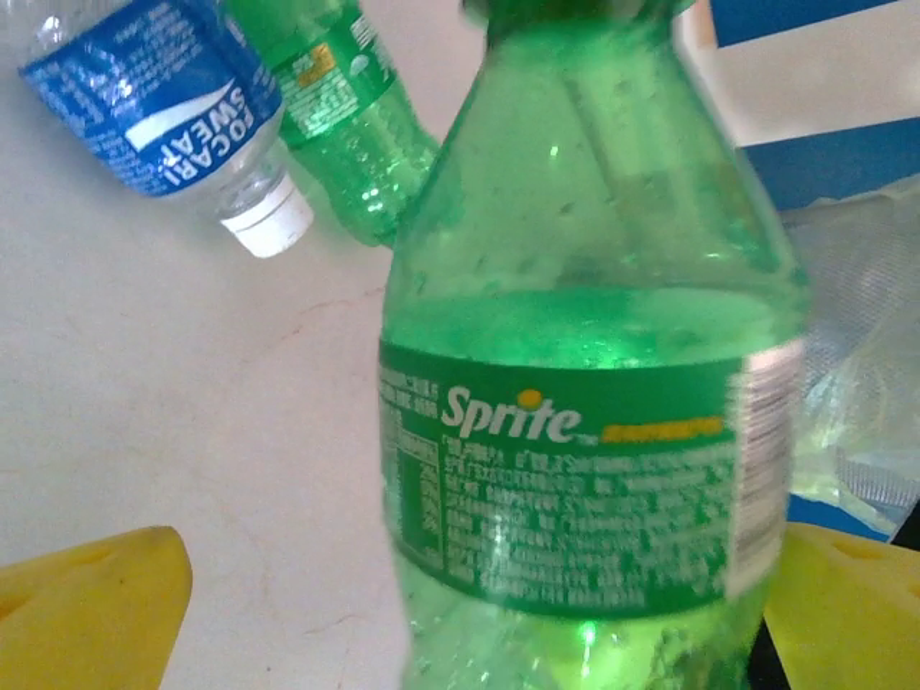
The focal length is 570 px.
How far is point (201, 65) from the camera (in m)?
0.165
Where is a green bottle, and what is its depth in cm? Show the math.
Position in the image: (352, 130)
Endpoints: (284, 136), (396, 75)
Size in the image = √((396 − 284)² + (136 − 75)²) = 128 px
True size ≈ 5.4 cm
Depth = focal length × true size / size in the image = 570 × 5.4 / 128 = 24.0 cm
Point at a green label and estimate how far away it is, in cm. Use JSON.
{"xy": [347, 71], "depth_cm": 22.0}
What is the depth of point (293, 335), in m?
0.270
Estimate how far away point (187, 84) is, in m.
0.163
